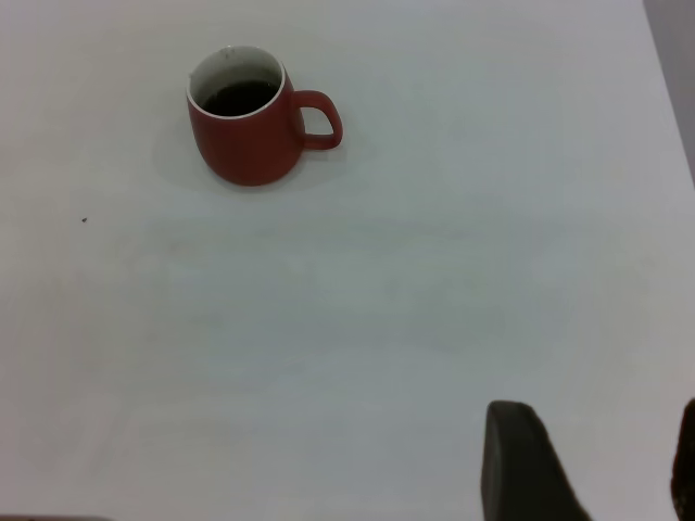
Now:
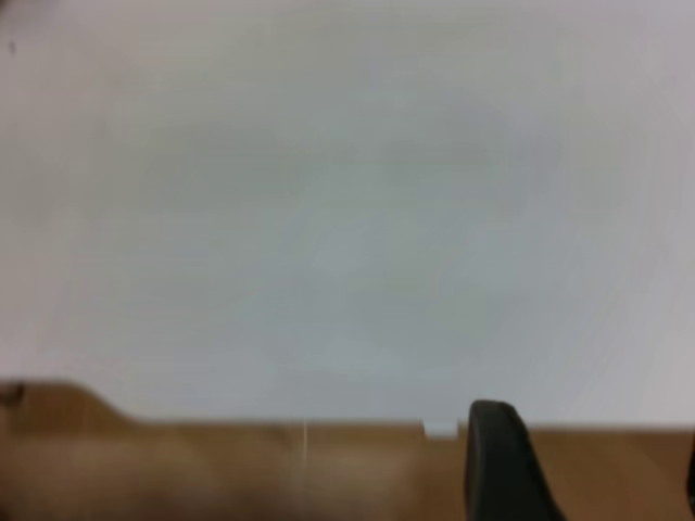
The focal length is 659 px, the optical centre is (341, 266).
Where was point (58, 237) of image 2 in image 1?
[99, 379]
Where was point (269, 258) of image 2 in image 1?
[297, 399]
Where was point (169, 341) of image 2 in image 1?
[198, 481]
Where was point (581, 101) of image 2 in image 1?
[581, 257]
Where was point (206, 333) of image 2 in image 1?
[234, 473]
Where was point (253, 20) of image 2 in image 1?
[286, 191]
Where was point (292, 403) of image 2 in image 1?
out of view
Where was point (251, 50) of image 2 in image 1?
[284, 215]
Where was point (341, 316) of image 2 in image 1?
[366, 456]
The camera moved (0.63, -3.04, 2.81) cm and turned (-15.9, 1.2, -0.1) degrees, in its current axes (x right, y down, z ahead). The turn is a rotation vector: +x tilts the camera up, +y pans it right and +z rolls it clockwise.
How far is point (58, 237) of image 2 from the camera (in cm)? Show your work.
In image 1: (99, 379)
Lens distortion: small
Corrected for the turn = (99, 379) rotated by (15.9, -1.2, 0.1) degrees = (85, 194)
Parallax in y = 194 - 237 = -43 px
Pixels from centre = 194 - 266 = -72 px
Depth = (focal length × move down - pixels from centre × move ahead) / parallax = (659 × (-3.04) - (-72) × 2.81) / (-43) = (-2003.36 - (-202.32)) / (-43) = -1801.04 / (-43) = 41.9 cm
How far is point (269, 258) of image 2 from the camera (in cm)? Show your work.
In image 1: (297, 399)
Lens distortion: small
Corrected for the turn = (297, 399) rotated by (15.9, -1.2, 0.1) degrees = (284, 214)
Parallax in y = 214 - 258 = -44 px
Pixels from centre = 214 - 266 = -52 px
Depth = (focal length × move down - pixels from centre × move ahead) / parallax = (659 × (-3.04) - (-52) × 2.81) / (-44) = (-2003.36 - (-146.12)) / (-44) = -1857.24 / (-44) = 42.2 cm
